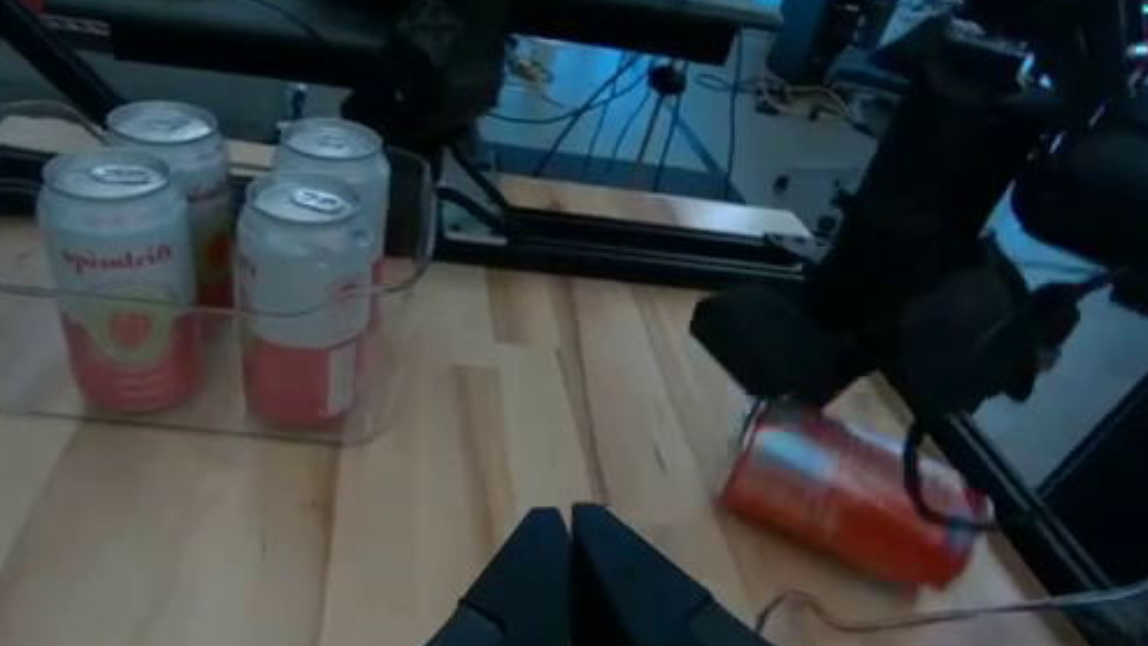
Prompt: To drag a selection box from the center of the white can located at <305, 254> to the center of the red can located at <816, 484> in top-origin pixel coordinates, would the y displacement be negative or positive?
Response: positive

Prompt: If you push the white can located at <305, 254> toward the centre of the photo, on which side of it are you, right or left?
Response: left

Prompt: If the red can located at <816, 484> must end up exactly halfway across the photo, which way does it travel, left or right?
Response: left

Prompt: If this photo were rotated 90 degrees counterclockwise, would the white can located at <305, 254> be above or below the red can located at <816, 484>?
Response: below

